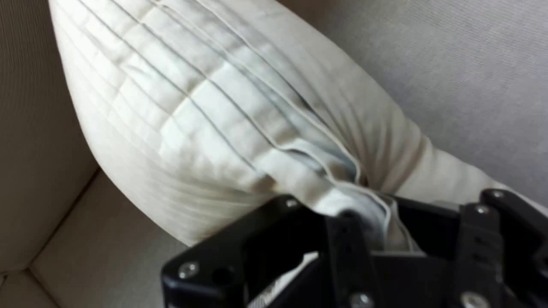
Compute the depth of the spot at pixel (122, 229) in camera coordinates. Measure in cm. Roughly is fine. Number only.
Answer: 40
what is distance of the spot at pixel (430, 76) to the camera
Measure in cm. Roughly is fine. Number only.
Answer: 33
Range to the spot at pixel (514, 165) in cm? Roughly is fine. Number only.
Answer: 30
Can you tell if the spot at pixel (46, 246) is more than 99 centimeters away from the camera?
Answer: no
Work out how far the spot at pixel (431, 81) is from the camera's viewpoint. Measure in cm. Roughly is fine. Number only.
Answer: 32
How far from the camera would you say the spot at pixel (419, 260) is in cm? Roughly is fine. Number only.
Answer: 9
Need depth of the spot at pixel (376, 76) from the camera. Measure in cm. Roughly is fine. Number only.
Answer: 34
